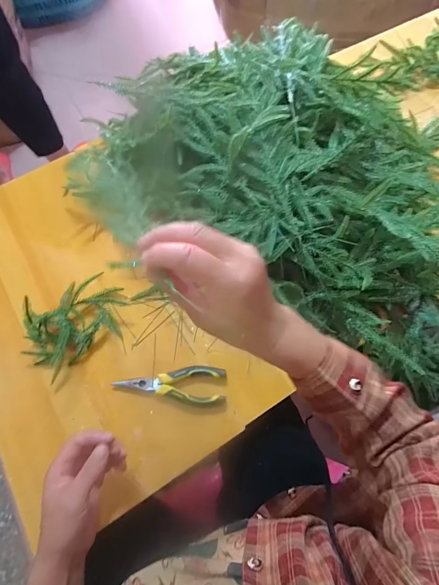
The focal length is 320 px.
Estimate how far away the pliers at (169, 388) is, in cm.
45.6
